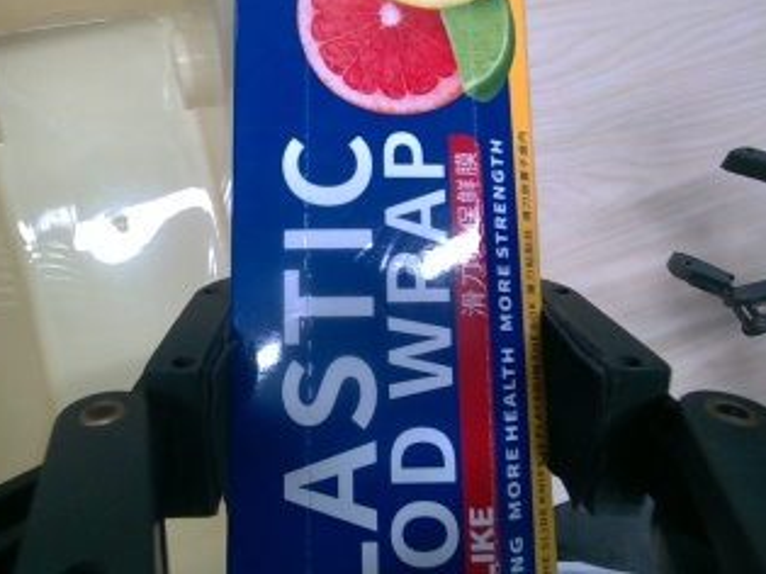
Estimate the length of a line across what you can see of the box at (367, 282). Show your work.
Physical size ~ 5.1 cm
Opposite edges: (232, 282), (541, 282)
Size in the image = 541 - 232 = 309 px
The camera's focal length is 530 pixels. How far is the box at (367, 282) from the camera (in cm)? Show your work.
Depth = focal length * physical size / size in the image = 530 * 5.1 / 309 = 8.7 cm
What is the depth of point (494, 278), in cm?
8.8
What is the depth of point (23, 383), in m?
0.31
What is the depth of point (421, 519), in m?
0.08
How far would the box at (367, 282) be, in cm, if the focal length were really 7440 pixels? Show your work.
Depth = focal length * physical size / size in the image = 7440 * 5.1 / 309 = 122.8 cm
